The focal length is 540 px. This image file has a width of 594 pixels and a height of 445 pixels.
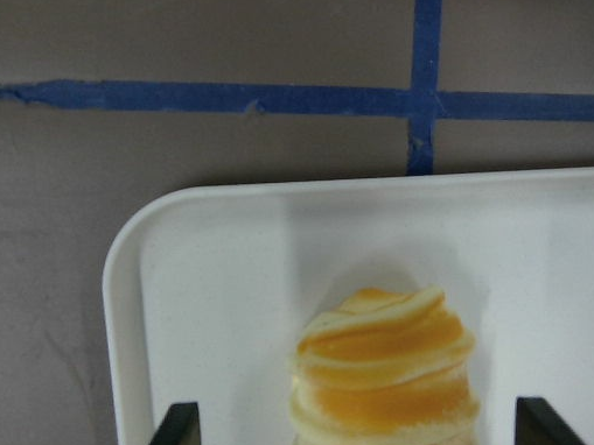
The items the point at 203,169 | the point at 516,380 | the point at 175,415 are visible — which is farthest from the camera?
the point at 516,380

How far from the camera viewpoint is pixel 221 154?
0.193 meters

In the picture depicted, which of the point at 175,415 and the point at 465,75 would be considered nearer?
the point at 175,415

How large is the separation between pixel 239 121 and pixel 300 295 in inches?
2.65

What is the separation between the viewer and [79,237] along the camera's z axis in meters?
0.194

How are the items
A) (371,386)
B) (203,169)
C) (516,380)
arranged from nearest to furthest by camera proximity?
(371,386)
(203,169)
(516,380)

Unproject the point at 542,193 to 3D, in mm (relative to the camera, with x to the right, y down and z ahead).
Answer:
(93, -11, 203)

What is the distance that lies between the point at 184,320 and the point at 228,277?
0.074ft

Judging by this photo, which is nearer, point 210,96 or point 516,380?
point 210,96

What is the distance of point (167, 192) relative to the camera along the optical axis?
0.638 ft

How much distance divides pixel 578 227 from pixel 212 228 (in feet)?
0.458

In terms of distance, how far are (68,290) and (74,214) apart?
2.8cm

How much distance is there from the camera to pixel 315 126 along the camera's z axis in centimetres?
19.4

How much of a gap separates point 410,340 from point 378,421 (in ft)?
0.090

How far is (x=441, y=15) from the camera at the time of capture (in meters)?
0.191

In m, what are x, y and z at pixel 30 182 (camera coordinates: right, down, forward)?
(-0.091, -0.014, 0.189)

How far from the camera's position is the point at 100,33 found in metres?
0.183

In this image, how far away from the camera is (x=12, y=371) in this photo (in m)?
0.200

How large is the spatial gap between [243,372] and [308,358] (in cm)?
3.7

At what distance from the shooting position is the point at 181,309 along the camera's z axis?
0.654ft

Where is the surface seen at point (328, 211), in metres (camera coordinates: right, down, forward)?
(0.011, -0.004, 0.196)

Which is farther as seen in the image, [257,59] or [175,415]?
[257,59]

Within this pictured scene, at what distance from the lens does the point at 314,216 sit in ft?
0.645
